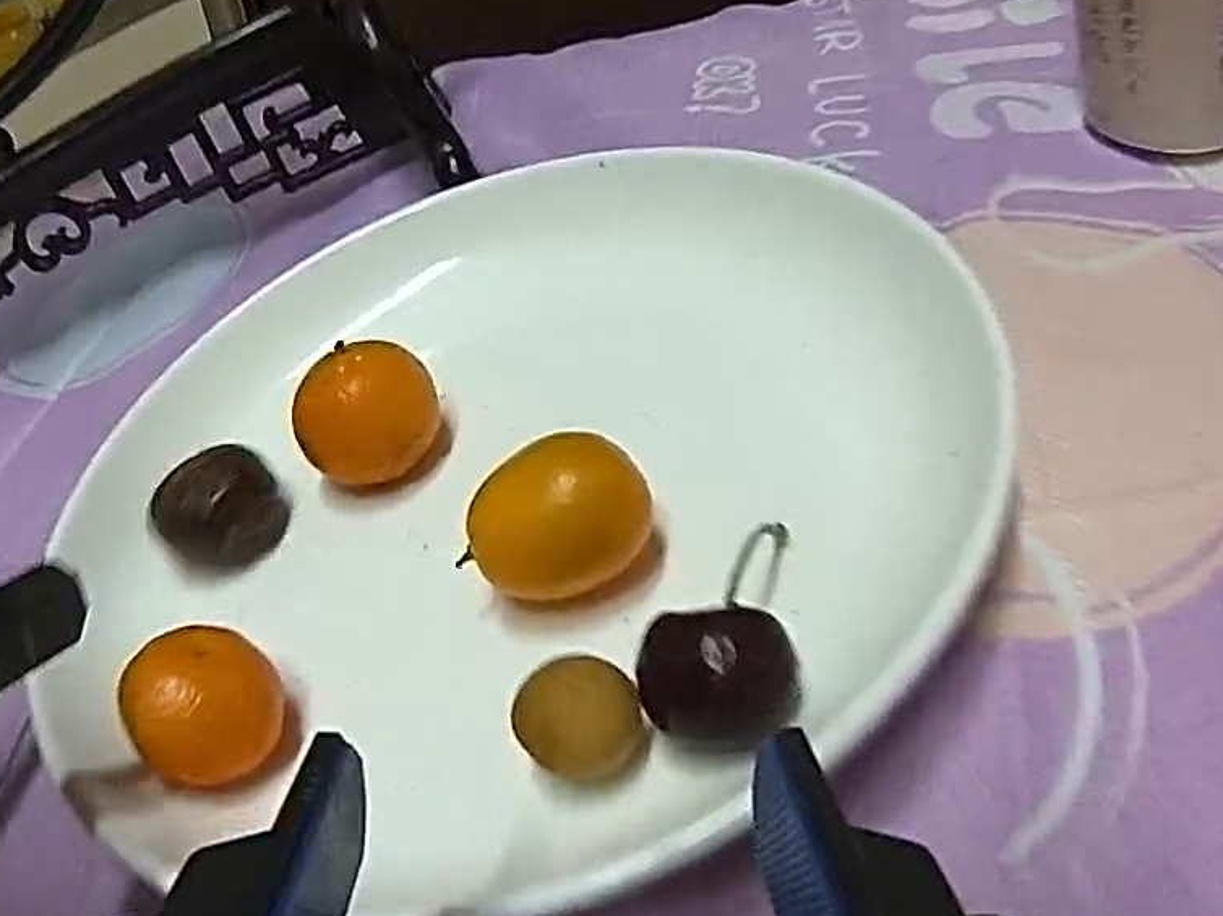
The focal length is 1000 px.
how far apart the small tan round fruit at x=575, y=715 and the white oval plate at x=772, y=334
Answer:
Around 0.13 metres.
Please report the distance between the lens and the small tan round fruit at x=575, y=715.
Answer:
Around 0.18 metres.
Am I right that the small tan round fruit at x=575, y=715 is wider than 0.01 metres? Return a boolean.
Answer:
True
